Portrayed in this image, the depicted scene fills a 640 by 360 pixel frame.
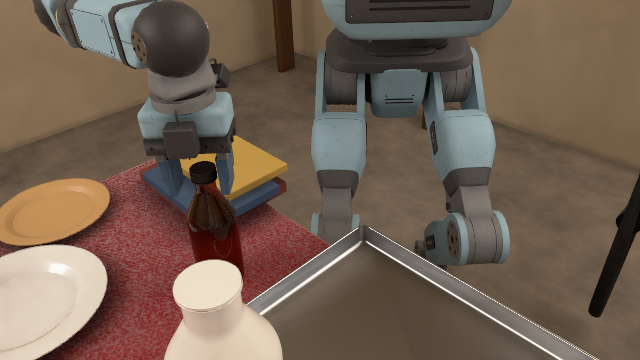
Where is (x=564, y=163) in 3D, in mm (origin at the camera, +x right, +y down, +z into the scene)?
(1112, -75, 2314)

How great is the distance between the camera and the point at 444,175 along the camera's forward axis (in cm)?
129.3

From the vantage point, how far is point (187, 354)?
0.407m

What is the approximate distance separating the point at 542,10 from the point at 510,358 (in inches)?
81.55

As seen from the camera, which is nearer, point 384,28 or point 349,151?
point 384,28

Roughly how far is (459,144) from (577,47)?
1344 millimetres

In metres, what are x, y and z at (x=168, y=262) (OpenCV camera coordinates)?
(-0.220, 0.120, 0.740)

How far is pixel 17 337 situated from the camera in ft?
2.062

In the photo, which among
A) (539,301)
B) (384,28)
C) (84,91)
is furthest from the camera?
(84,91)

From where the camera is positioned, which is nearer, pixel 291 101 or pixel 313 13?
pixel 291 101

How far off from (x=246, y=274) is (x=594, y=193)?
6.166 ft

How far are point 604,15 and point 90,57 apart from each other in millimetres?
2436

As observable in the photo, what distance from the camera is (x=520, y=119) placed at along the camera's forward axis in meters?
2.551

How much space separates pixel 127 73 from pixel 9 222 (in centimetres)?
220.6

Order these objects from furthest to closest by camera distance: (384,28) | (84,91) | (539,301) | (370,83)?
(84,91), (539,301), (370,83), (384,28)

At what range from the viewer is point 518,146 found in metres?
2.449

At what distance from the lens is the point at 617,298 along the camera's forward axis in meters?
1.646

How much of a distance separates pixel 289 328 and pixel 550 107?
2177 mm

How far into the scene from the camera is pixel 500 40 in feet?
8.052

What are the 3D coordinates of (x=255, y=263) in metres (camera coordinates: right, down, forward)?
(-0.093, 0.120, 0.733)

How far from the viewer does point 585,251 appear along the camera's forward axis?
183.2 centimetres

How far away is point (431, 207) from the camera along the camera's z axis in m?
2.072

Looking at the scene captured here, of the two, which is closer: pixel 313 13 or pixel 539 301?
pixel 539 301
